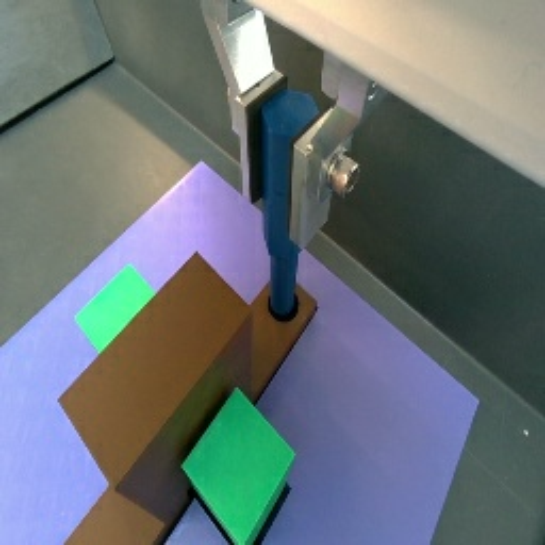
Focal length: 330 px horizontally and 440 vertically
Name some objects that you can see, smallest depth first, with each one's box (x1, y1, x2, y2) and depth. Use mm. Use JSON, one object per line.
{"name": "brown block", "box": [60, 255, 251, 524], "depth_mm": 106}
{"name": "green block", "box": [183, 390, 294, 545], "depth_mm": 121}
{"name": "green block", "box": [75, 264, 155, 351], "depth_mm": 148}
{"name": "purple board", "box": [0, 164, 477, 545], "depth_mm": 182}
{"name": "brown block", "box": [251, 287, 317, 400], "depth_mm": 194}

